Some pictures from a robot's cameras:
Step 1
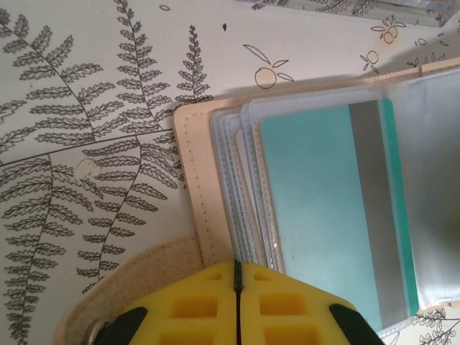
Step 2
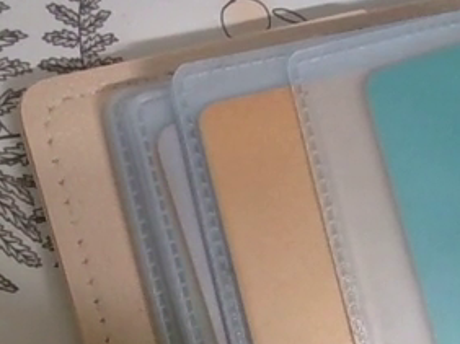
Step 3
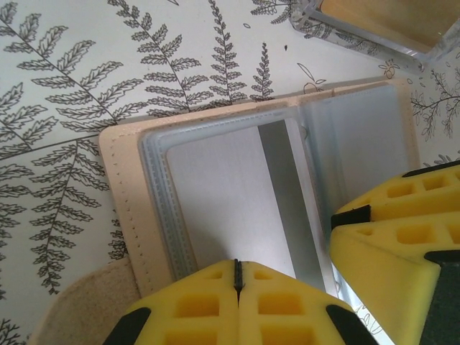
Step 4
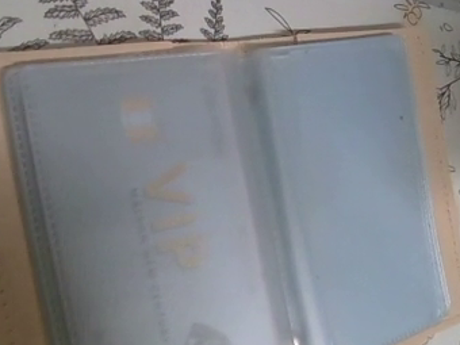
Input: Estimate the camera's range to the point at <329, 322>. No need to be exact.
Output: around 155 millimeters
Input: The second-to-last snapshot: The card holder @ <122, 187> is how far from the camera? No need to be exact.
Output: around 88 millimeters
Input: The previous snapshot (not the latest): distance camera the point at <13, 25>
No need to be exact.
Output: around 78 millimeters
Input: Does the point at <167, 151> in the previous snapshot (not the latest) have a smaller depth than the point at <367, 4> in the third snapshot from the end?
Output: yes
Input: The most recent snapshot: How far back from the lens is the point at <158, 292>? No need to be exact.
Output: around 127 millimeters
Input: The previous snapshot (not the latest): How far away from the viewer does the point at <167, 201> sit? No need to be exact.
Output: around 92 millimeters
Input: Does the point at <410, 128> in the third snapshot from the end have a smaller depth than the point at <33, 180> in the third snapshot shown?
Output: no
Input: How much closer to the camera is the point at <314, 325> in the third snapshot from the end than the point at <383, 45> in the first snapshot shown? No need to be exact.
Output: 26 millimeters
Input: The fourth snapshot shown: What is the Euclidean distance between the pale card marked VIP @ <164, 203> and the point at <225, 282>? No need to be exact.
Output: around 27 millimeters
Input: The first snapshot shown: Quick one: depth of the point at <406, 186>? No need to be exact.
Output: around 110 millimeters
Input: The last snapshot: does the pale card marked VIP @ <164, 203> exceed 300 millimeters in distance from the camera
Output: no
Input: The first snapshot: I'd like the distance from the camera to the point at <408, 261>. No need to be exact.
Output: around 109 millimeters
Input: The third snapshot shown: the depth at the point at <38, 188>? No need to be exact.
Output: around 79 millimeters
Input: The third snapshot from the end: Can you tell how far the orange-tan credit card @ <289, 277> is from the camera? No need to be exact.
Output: around 93 millimeters
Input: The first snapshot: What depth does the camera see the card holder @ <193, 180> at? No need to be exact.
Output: around 91 millimeters
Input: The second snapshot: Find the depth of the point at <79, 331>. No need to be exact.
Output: around 91 millimeters
